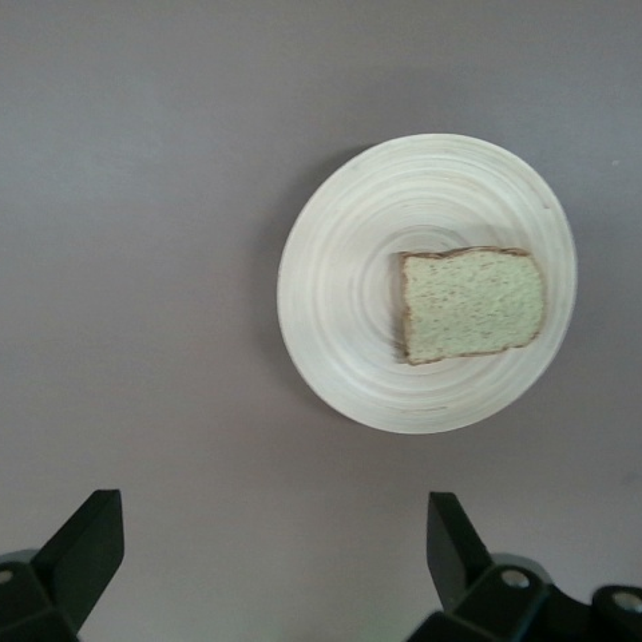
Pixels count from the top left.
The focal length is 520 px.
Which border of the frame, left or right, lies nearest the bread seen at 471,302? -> right
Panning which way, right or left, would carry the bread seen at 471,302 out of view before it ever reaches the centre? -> left
